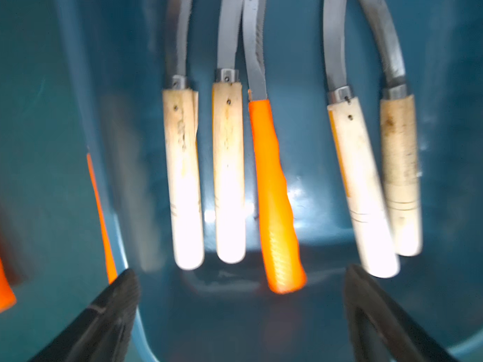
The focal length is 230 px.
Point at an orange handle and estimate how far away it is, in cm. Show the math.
Position in the image: (285, 271)
Edges: (250, 102), (289, 292)
Size in pixels = √((289 − 250)² + (292 − 102)²) = 194 px
Real size ≈ 14.4 cm
Distance from the camera = focal length × real size ÷ size in pixels = 230 × 14.4 ÷ 194 = 17.1 cm
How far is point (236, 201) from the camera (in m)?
0.173
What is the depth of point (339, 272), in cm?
21.0
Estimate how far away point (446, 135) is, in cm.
16.8
